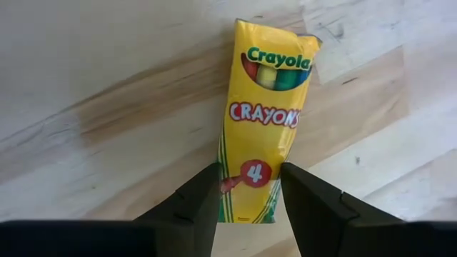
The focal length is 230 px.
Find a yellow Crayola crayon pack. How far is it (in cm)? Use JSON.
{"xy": [273, 53], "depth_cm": 8.5}
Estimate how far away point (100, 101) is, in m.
0.10
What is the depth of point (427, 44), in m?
0.12
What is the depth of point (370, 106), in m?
0.12
